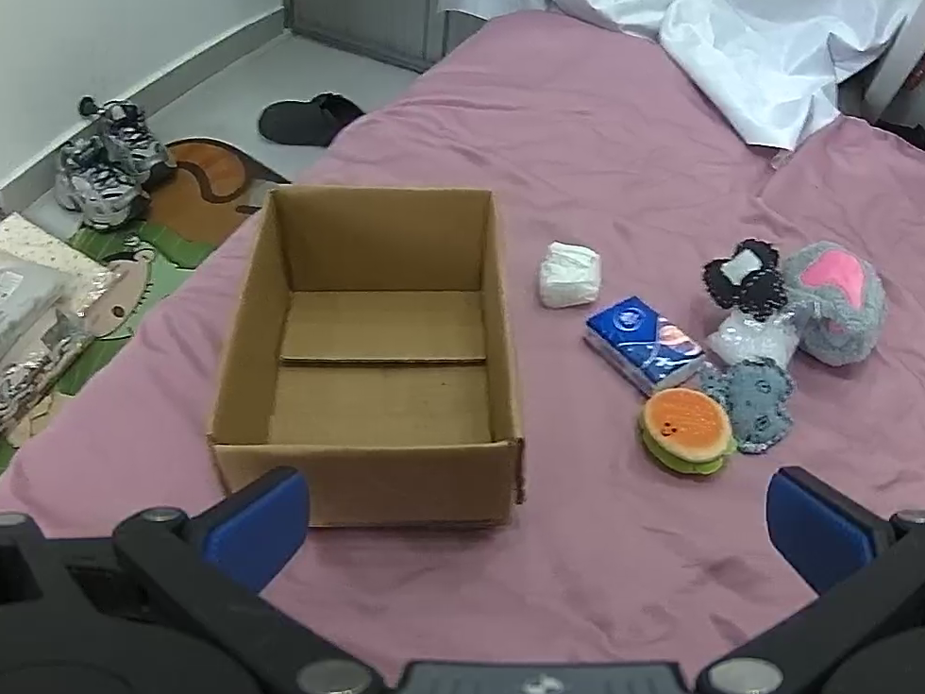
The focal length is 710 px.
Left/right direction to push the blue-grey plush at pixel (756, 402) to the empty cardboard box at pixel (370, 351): left.
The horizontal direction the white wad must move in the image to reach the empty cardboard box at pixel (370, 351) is left.
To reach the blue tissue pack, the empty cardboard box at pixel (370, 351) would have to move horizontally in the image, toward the right.
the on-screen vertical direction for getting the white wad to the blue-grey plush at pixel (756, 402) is down
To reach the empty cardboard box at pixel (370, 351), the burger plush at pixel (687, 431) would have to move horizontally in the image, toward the left.
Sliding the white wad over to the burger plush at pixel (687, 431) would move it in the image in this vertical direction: down.
